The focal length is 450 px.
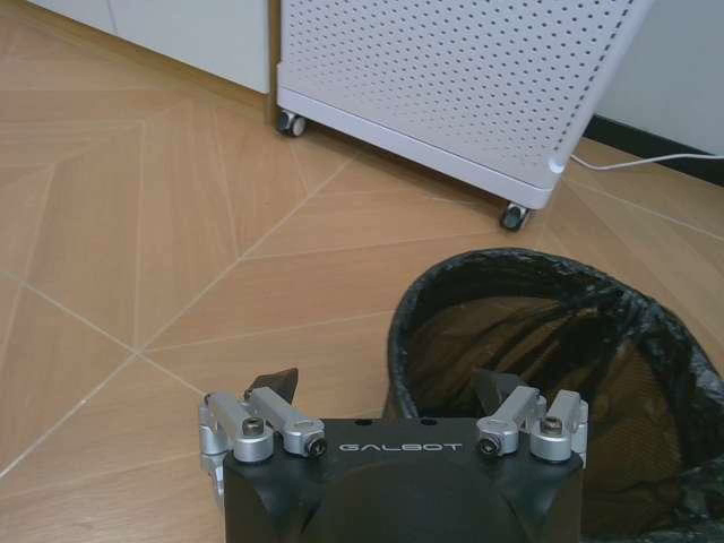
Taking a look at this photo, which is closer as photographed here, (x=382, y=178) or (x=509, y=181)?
(x=509, y=181)

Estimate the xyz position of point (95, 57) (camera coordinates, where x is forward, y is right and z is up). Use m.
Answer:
(1.045, -0.637, 0.524)

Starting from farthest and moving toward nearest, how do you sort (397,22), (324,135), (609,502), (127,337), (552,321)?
(324,135), (397,22), (127,337), (552,321), (609,502)

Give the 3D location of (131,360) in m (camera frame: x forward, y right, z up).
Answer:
(0.540, -0.284, -0.101)

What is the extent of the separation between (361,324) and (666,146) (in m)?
0.91

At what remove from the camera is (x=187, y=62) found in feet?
3.06

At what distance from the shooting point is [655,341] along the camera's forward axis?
0.34m

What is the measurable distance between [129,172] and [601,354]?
78.1cm

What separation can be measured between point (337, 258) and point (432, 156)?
10.51 inches

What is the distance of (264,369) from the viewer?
1.832 feet

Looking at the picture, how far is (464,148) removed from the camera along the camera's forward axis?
767 mm

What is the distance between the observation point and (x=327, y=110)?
0.85 meters

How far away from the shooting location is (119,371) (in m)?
0.53

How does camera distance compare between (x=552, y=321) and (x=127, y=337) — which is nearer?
(x=552, y=321)

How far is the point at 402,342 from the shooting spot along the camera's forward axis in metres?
0.29

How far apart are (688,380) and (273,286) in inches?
19.75

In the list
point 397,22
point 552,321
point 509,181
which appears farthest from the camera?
point 509,181

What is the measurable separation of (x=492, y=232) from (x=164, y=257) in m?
0.56

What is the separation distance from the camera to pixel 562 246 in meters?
0.82

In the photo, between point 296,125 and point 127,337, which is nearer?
point 127,337

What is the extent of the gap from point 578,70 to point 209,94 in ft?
2.52

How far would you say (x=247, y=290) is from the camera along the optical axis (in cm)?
64.1

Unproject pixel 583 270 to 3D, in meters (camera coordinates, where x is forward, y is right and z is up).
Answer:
(0.364, 0.179, 0.006)
